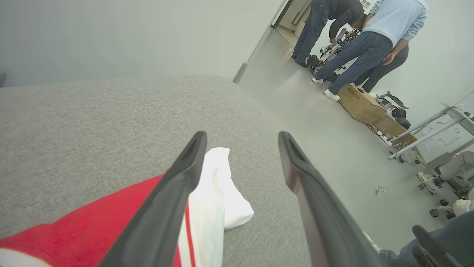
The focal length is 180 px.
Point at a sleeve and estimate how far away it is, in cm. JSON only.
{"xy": [417, 25], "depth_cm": 176.5}
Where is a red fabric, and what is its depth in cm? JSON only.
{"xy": [68, 240], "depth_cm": 11.6}
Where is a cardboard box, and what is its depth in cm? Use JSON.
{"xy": [357, 102], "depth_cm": 229.0}
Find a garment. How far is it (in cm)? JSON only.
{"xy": [371, 45], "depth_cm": 197.1}
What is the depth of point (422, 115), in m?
2.713
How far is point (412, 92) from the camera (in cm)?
275.8
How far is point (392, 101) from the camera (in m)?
2.960
